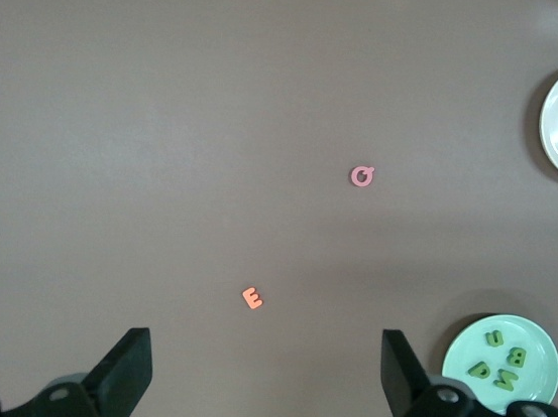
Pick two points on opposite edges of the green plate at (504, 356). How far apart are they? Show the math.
True span ≈ 18.2 cm
Edge pixels: (463, 330), (553, 396)
Span in the image = √((553 - 463)² + (396 - 330)²) = 112 px
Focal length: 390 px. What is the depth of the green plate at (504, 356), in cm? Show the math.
Distance = focal length × true span / span in the image = 390 × 18.2 / 112 = 63.4 cm
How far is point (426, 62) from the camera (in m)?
0.62
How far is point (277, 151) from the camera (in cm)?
61.9
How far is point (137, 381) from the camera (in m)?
0.14
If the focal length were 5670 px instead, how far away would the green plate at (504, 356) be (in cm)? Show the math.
Distance = focal length × true span / span in the image = 5670 × 18.2 / 112 = 921.4 cm
